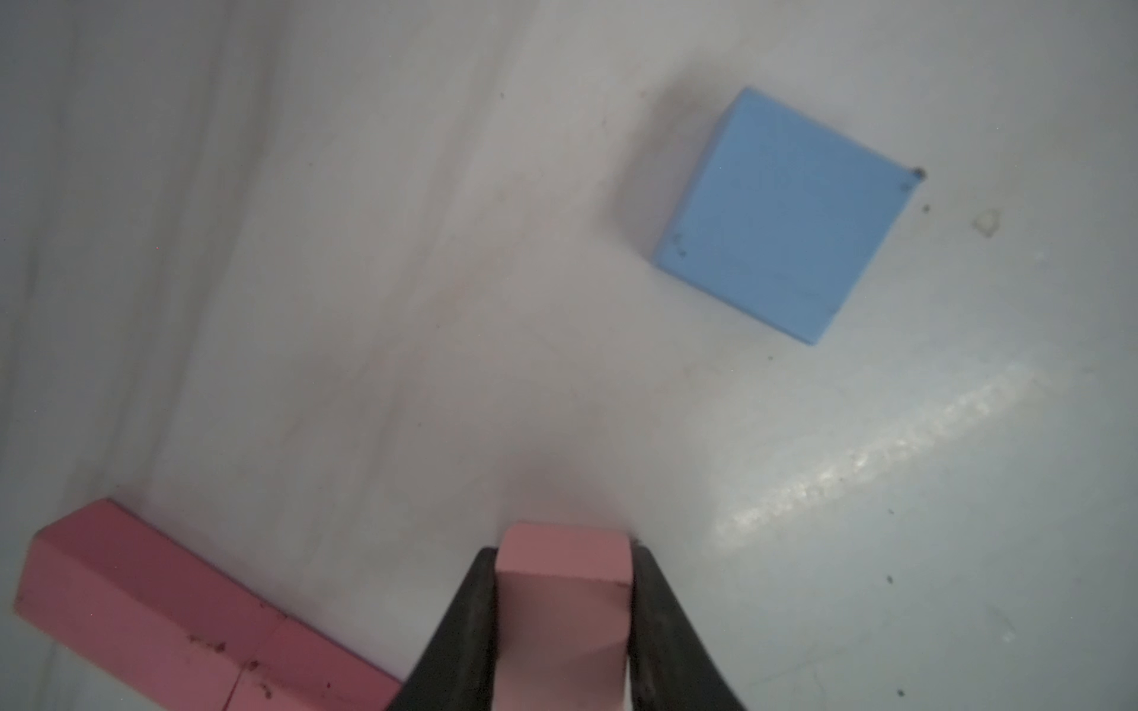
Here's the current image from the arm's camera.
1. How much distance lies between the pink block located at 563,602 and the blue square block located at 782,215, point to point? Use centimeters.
Roughly 8.1 cm.
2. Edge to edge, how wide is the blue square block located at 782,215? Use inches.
Roughly 1.2 in.
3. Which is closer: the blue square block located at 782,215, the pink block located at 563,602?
The blue square block.
